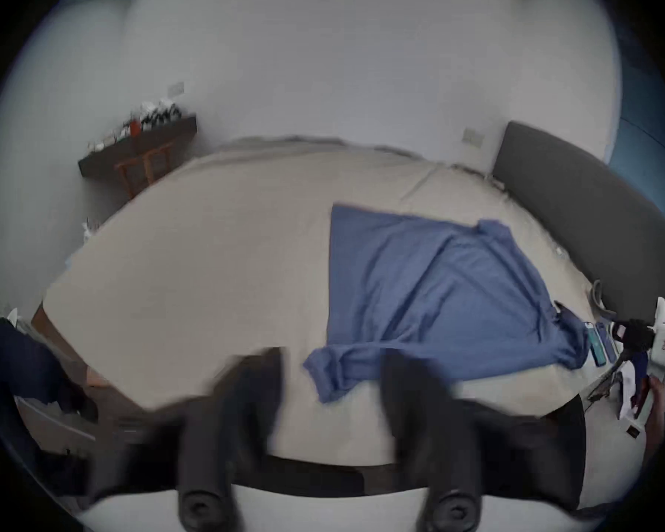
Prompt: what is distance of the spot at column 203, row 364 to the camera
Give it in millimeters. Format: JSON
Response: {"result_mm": 244}

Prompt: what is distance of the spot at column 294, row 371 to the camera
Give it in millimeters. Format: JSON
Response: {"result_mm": 259}

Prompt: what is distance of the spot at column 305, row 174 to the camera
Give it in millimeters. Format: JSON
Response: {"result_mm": 765}

